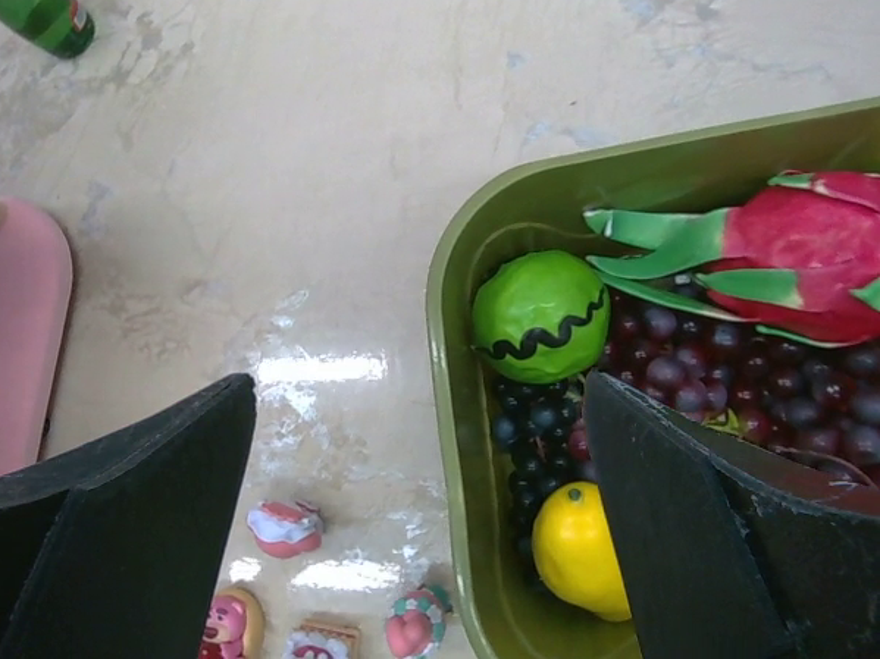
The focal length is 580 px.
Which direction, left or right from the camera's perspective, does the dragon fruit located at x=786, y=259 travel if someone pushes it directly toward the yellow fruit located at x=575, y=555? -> left
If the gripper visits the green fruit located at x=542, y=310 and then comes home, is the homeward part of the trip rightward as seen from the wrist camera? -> no
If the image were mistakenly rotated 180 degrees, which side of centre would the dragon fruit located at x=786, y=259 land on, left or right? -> left
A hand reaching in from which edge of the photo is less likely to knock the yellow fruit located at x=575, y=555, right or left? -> left
